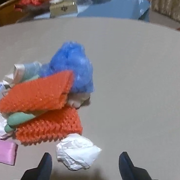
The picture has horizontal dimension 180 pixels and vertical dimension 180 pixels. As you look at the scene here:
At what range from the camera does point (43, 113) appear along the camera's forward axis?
22.7 cm

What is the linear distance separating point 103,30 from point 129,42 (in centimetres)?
11.0

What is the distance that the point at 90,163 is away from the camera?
0.603 feet

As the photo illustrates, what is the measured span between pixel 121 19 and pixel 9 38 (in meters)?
0.46

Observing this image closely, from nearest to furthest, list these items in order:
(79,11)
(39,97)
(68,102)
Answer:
(39,97)
(68,102)
(79,11)

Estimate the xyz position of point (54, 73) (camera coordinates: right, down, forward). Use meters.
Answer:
(-0.051, -0.025, 0.218)

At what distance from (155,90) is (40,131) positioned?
227 mm

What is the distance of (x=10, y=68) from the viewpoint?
39.4cm

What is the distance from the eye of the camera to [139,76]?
31.4 cm

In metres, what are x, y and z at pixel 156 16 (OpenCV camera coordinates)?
(0.941, -1.097, 1.844)

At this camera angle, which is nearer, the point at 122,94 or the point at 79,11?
the point at 122,94

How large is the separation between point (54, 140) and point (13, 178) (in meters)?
0.10

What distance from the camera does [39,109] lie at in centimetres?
19.0

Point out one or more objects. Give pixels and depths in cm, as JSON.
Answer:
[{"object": "green glove", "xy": [18, 118], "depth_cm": 20.3}, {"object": "pink face mask", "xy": [0, 151], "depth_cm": 20.7}, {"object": "blue plastic bag", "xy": [72, 67], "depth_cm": 22.2}, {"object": "worktop", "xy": [134, 71], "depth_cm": 32.6}, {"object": "crumpled white plastic bag", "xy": [76, 154], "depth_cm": 17.5}]

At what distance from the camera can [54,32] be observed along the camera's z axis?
0.50 metres

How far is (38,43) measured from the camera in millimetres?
464

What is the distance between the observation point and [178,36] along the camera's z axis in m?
0.44

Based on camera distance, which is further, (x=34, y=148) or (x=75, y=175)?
(x=34, y=148)
